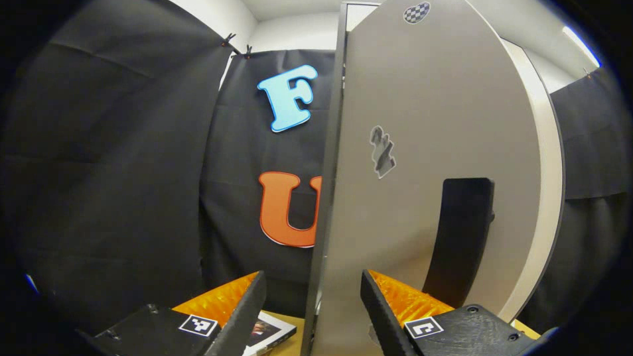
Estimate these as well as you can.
Point 237,155 is at a depth of 86.3 cm.
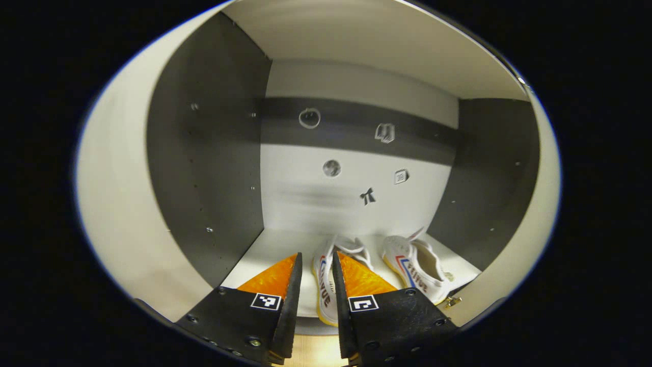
Point 433,206 is at a depth of 39.2 cm.
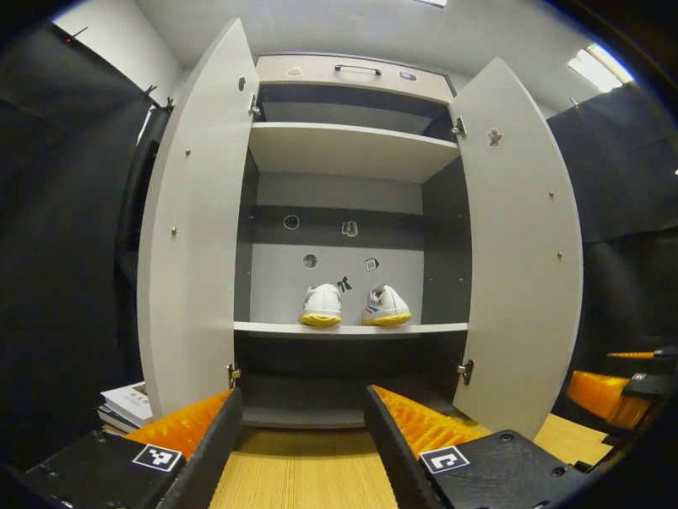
Point 448,394 is at a depth of 54.0 cm.
